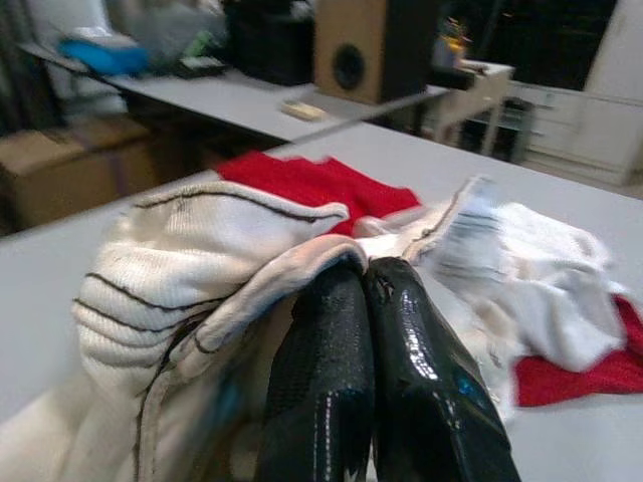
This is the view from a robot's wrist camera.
For this photo, is the point at [522, 267] or the point at [202, 261] closer to the camera?
The point at [202, 261].
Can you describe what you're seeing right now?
My black gripper is holding a cream knit fabric with dark stitching above a light table strewn with red and white cloths, with a cluttered room blurred behind.
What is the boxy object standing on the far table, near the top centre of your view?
A wood-coloured speaker
The point at [581, 306] is how far from the camera?
Approximately 36.8 cm.
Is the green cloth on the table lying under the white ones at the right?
That cloth is red, not green.
